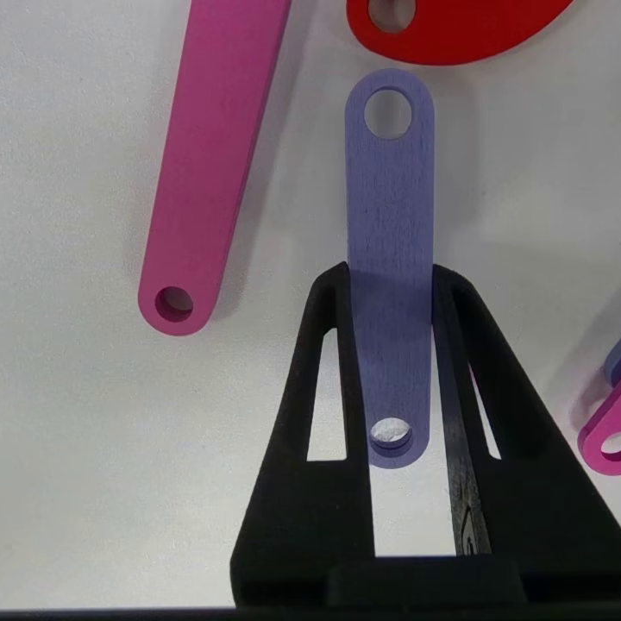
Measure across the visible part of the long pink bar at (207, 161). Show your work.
Real size: about 1.8 cm
Edges: (165, 151), (247, 171)
Apparent size = sqrt((247 - 165)^2 + (171 - 151)^2) = 84 px
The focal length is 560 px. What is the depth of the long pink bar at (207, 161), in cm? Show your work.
Distance = focal length * real size / apparent size = 560 * 1.8 / 84 = 12.0 cm
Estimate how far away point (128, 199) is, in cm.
12.8
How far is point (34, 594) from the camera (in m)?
0.175
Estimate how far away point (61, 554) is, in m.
0.169
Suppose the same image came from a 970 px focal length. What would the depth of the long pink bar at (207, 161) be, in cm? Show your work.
Distance = focal length * real size / apparent size = 970 * 1.8 / 84 = 20.8 cm
